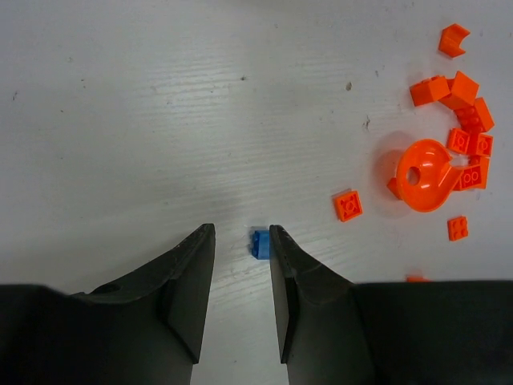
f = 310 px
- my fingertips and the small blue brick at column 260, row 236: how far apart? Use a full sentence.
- From the fingertips, the distance to the small blue brick at column 260, row 236 comes to 3.1 centimeters.
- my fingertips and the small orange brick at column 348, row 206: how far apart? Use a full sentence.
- From the fingertips, the distance to the small orange brick at column 348, row 206 comes to 8.4 centimeters.
